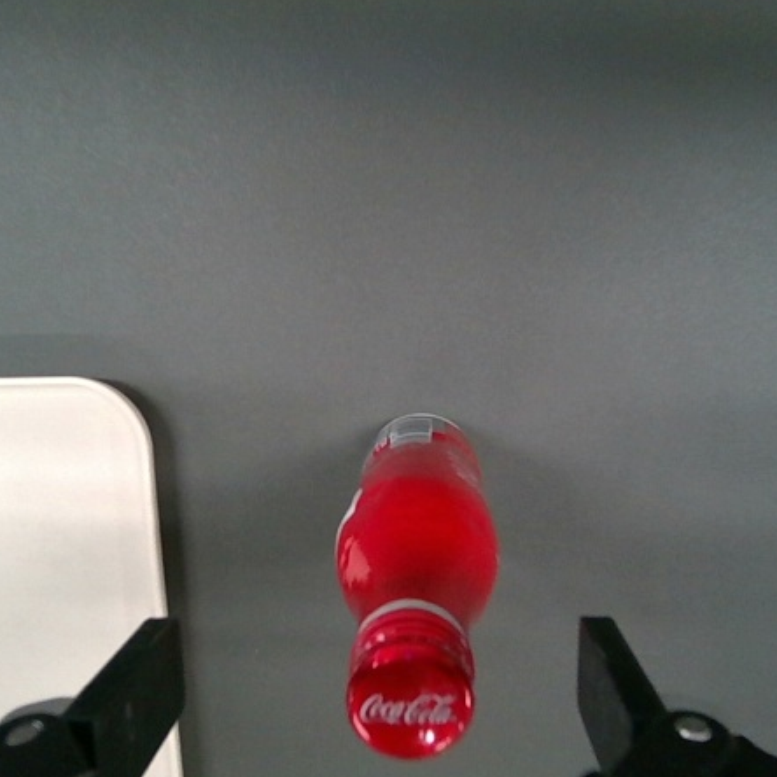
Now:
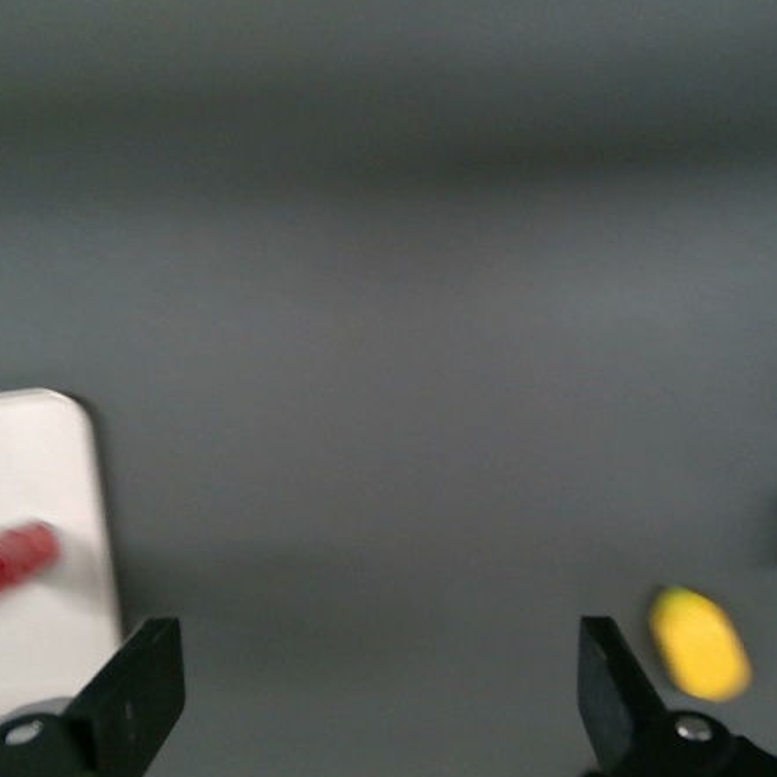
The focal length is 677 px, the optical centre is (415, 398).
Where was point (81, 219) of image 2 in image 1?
[160, 51]
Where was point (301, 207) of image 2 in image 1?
[579, 84]
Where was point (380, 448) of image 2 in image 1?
[650, 515]
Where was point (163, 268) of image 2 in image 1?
[311, 165]
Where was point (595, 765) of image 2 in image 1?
on the gripper
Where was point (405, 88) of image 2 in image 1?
out of view
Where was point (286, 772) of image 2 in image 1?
out of view
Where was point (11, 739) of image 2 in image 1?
on the gripper
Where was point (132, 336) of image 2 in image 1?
[241, 284]
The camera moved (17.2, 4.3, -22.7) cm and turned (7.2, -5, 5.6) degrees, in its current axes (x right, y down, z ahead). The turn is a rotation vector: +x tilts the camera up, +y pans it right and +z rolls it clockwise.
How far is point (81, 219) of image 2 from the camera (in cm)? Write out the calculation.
Same point in image 1: (160, 51)
Lens distortion: small
Corrected for the turn = (160, 51) rotated by (-7.2, 5, -5.6) degrees = (211, 182)
Shift in x = 211 − 81 = 130 px
Pixels from centre = 211 − 415 = -204 px
Depth = (focal length × move right − pixels from centre × move ahead) ÷ shift = (677 × 17.2 − (-204) × (-22.7)) ÷ 130 = (11644.4 − 4630.8) ÷ 130 = 7013.6 ÷ 130 = 54.0 cm
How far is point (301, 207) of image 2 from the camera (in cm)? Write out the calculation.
Same point in image 1: (579, 84)
Lens distortion: small
Corrected for the turn = (579, 84) rotated by (-7.2, 5, -5.6) degrees = (606, 160)
Shift in x = 606 − 301 = 305 px
Pixels from centre = 606 − 415 = 191 px
Depth = (focal length × move right − pixels from centre × move ahead) ÷ shift = (677 × 17.2 − 191 × (-22.7)) ÷ 305 = (11644.4 − (-4335.7)) ÷ 305 = 15980.1 ÷ 305 = 52.4 cm
